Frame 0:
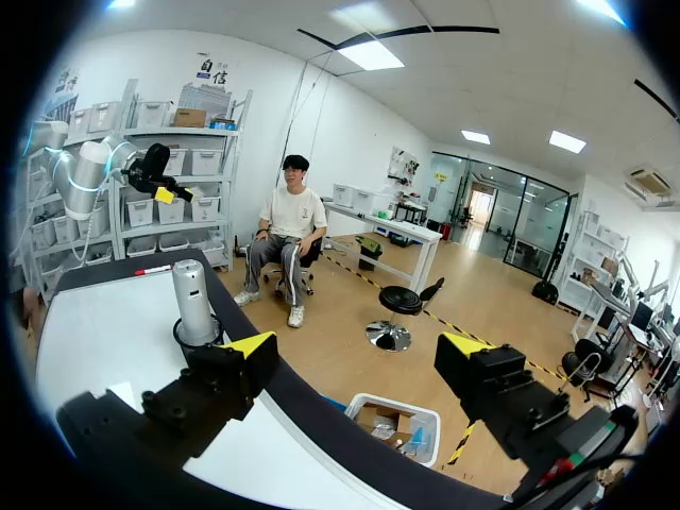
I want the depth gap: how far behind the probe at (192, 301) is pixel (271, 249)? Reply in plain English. Relative to the probe at (192, 301), pixel (271, 249) is further back by 147cm.
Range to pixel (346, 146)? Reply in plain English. Looking through the camera, pixel (346, 146) is about 338cm away.
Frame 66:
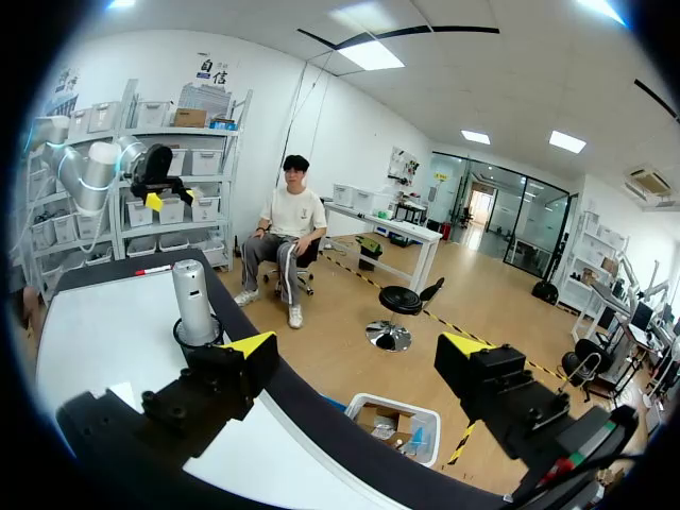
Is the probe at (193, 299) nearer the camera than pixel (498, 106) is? yes
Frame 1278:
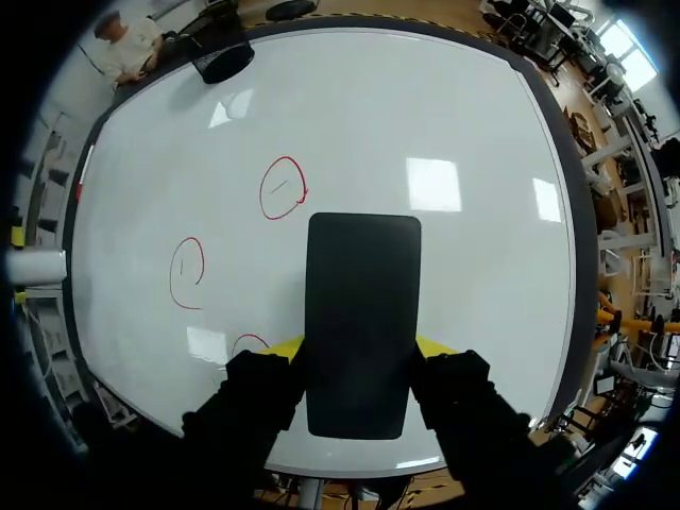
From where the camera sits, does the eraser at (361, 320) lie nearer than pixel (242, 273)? yes
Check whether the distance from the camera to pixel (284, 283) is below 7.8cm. no
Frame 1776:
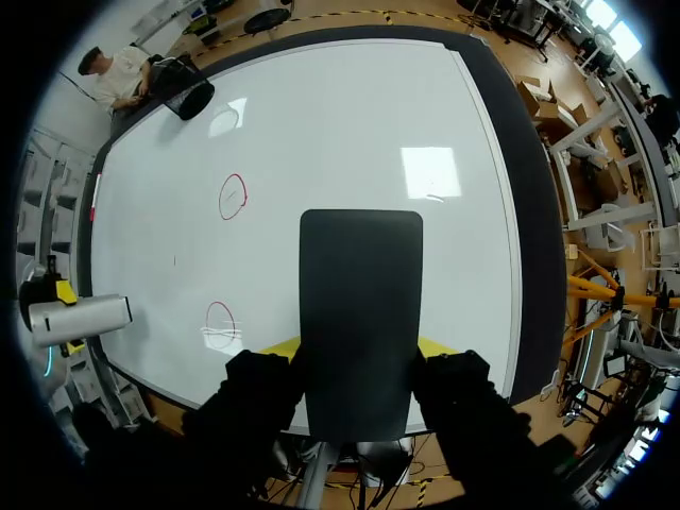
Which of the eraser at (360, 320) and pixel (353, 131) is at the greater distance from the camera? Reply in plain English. Comparing pixel (353, 131) and the eraser at (360, 320), the more distant object is pixel (353, 131).
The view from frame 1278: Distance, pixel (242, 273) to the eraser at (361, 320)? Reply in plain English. The estimated distance from the eraser at (361, 320) to pixel (242, 273) is 13cm.
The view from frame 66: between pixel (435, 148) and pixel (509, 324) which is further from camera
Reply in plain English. Between pixel (435, 148) and pixel (509, 324), the one lying at greater depth is pixel (435, 148).
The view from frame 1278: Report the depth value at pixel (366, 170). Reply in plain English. From the lens, pixel (366, 170) is about 18cm away.
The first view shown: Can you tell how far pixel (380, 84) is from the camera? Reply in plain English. Pixel (380, 84) has a depth from the camera of 279cm.
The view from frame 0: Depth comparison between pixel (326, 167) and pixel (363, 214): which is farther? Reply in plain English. Of the pair pixel (326, 167) and pixel (363, 214), the one farther out is pixel (326, 167).
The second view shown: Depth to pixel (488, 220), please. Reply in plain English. The depth of pixel (488, 220) is 527cm.
